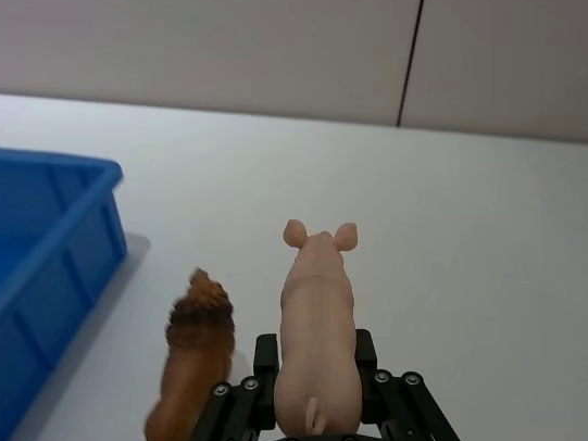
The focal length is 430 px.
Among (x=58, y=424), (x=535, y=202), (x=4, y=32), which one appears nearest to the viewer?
(x=58, y=424)

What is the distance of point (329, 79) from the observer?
0.49 m

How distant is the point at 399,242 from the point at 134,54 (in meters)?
0.38

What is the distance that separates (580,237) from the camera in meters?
0.36

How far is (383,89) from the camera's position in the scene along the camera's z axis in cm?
49.4

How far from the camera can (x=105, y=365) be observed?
0.25 metres

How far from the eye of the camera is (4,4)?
1.596ft

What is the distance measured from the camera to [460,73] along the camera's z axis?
18.55 inches

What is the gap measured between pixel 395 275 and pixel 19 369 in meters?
0.24

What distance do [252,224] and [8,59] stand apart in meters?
0.40

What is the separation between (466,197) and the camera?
0.40 metres

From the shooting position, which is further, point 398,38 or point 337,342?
point 398,38

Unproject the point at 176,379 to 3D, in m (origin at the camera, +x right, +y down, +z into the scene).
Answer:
(-0.052, 0.070, 0.187)

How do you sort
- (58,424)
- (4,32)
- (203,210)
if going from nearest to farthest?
(58,424)
(203,210)
(4,32)

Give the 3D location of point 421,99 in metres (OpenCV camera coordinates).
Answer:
(0.147, -0.140, 0.495)

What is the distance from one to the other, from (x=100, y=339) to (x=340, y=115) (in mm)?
369

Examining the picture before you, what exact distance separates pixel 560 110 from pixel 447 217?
0.761ft

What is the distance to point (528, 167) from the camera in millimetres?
445

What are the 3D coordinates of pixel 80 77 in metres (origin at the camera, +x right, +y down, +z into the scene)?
(-0.259, -0.174, 0.528)

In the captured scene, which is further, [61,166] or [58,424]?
[61,166]

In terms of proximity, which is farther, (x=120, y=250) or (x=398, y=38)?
(x=398, y=38)

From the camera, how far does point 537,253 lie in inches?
13.52

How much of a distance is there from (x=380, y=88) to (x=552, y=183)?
0.21 m
